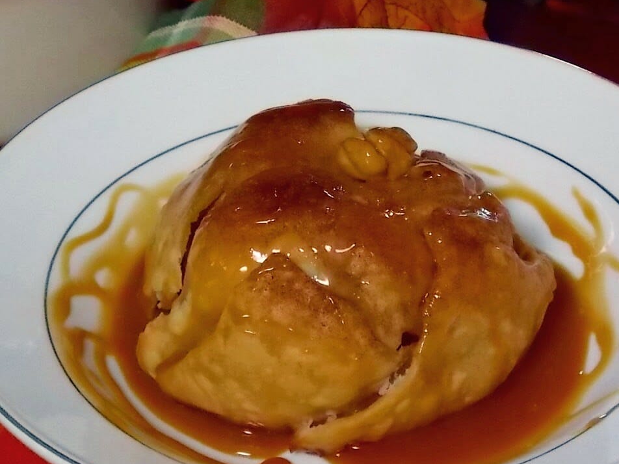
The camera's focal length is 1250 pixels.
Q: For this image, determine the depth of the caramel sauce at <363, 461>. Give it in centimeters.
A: 33.1
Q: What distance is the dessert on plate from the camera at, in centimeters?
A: 32.9
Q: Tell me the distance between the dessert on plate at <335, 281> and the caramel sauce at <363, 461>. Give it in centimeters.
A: 4.9
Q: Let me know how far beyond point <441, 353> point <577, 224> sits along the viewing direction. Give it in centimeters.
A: 5.0
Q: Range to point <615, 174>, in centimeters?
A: 37.7
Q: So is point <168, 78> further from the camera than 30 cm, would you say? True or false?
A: True
